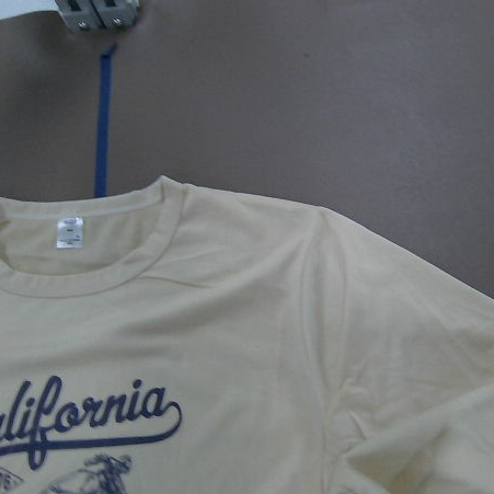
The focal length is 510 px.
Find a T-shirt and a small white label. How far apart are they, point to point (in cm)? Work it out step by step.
T-shirt: pixel (169, 353), depth ≈ 38.3 cm
Small white label: pixel (69, 238), depth ≈ 41.8 cm
Gap across the image ≈ 12.7 cm
Depth gap = 41.8 − 38.3 = 3.5 cm
Total distance = √(gap across the image² + depth gap²) = √(12.7² + 3.5²) = 13.2 cm
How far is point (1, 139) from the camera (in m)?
0.45
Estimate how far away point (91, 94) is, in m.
0.46
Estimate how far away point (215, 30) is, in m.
0.47
